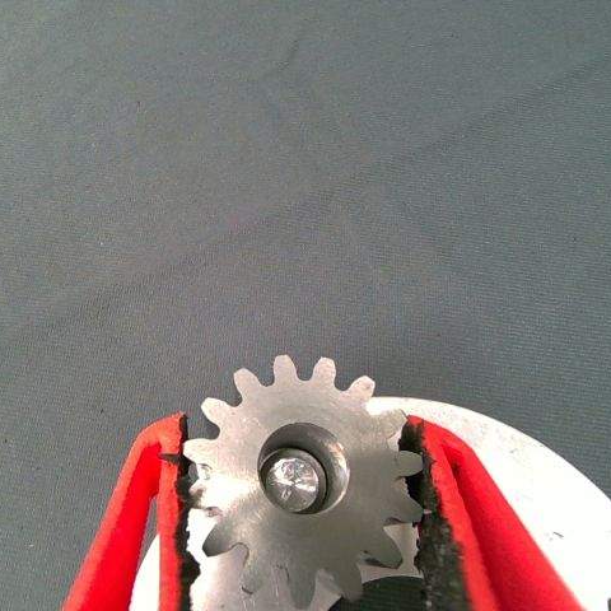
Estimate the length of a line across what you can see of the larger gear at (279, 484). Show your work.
True span ≈ 3.7 cm
Endpoints: (197, 501), (419, 457)
Span in the image = √((419 - 197)² + (501 - 457)²) = 226 px
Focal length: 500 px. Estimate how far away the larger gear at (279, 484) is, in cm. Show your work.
Distance = focal length · true span / span in the image = 500 · 3.7 / 226 = 8.2 cm
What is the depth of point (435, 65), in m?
0.181
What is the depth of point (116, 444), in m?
0.140
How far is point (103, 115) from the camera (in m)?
0.179
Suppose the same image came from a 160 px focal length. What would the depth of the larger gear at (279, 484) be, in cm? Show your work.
Distance = focal length · true span / span in the image = 160 · 3.7 / 226 = 2.6 cm
